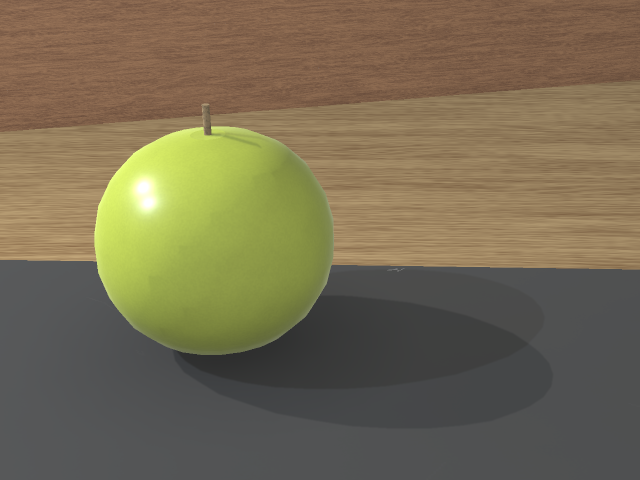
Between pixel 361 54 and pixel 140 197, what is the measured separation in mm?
3378

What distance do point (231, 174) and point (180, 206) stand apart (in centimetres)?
1.9

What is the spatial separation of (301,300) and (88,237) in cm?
228.1

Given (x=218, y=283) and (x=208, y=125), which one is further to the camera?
(x=208, y=125)

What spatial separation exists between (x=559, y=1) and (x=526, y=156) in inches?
38.13

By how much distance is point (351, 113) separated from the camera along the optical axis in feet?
11.584

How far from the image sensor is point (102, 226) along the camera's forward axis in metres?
0.304

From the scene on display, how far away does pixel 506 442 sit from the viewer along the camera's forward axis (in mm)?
277

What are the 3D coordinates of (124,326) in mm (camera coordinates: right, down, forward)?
(-73, 32, 349)

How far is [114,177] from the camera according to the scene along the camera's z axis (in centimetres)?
31.2

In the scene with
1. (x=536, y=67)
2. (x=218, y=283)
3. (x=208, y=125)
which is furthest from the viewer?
(x=536, y=67)

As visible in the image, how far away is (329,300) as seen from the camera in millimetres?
364

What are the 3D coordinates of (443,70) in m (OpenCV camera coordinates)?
(0.484, -0.665, 3.682)

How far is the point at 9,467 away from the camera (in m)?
0.273

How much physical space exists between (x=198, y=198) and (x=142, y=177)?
22 millimetres

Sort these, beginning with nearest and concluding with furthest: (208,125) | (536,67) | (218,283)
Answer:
1. (218,283)
2. (208,125)
3. (536,67)

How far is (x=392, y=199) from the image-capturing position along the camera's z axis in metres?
2.699

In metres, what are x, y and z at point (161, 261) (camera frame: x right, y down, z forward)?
(-0.049, 0.007, 0.288)

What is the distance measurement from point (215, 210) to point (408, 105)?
3.384 meters

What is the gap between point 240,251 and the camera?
287 millimetres

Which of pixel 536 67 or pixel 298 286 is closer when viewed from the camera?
pixel 298 286

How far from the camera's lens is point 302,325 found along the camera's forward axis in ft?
1.136
